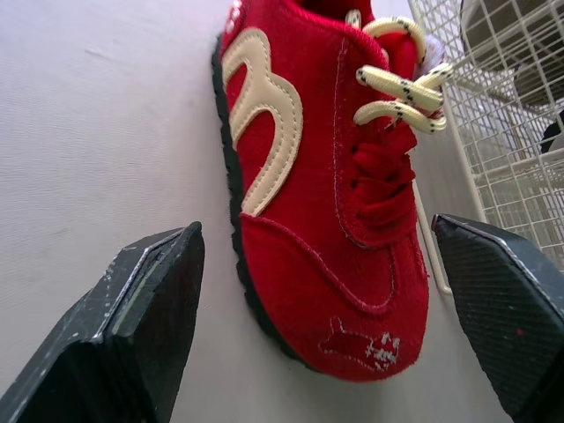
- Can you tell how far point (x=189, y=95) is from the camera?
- around 16.4 centimeters
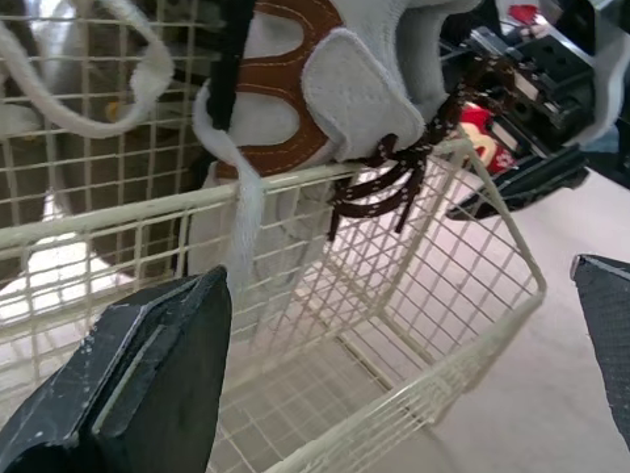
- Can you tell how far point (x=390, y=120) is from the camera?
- around 17.0 centimeters
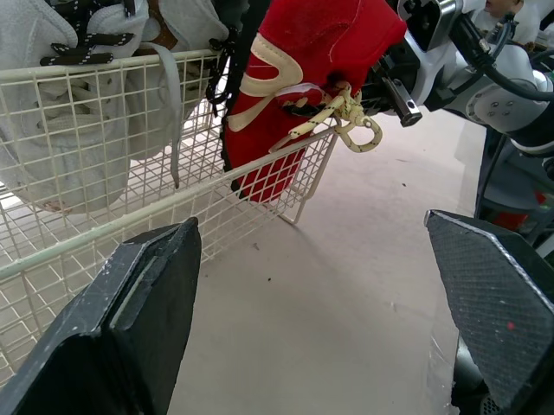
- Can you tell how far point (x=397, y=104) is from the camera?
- around 23.8 centimeters
